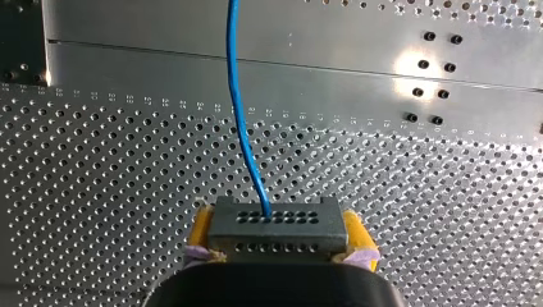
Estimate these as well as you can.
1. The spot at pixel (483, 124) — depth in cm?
45.5
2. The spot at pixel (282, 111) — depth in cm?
44.8
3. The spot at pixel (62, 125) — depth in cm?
45.1
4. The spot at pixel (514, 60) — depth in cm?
43.2
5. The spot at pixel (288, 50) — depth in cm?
42.7
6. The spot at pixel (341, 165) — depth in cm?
46.9
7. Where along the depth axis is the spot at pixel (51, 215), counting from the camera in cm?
48.6
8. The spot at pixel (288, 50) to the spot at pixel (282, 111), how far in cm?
6.9
